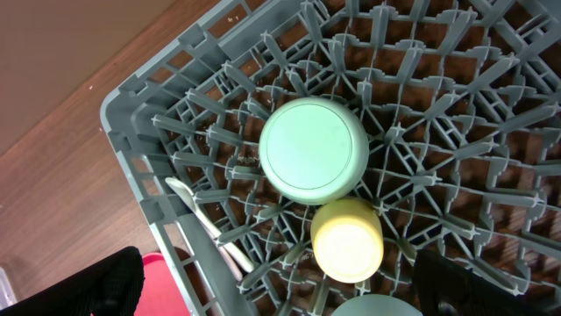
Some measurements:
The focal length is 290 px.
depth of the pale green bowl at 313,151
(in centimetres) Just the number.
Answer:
27.0
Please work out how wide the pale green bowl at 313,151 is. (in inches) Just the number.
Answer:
4.2
